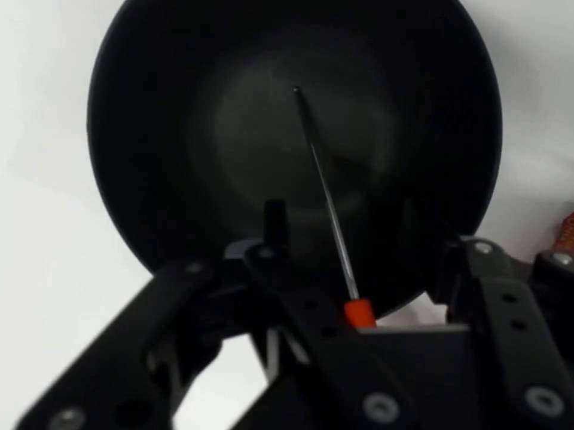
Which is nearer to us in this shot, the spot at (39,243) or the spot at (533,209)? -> The spot at (533,209), I think.
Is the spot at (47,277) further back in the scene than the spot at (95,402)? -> Yes
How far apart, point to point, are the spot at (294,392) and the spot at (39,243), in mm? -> Best guess: 287 millimeters.
